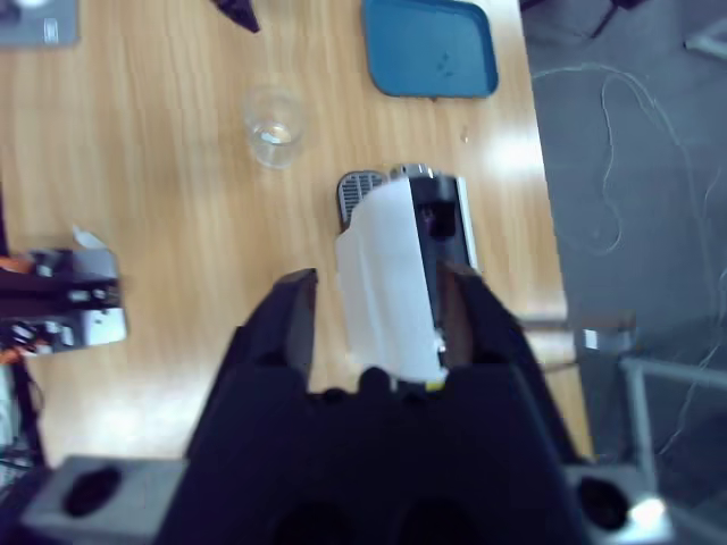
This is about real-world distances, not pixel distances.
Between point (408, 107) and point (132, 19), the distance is 0.390 m.
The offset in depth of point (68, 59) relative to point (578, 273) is -1.232 m.
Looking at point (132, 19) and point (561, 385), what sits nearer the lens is point (132, 19).
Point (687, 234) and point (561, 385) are 2.023 m apart.
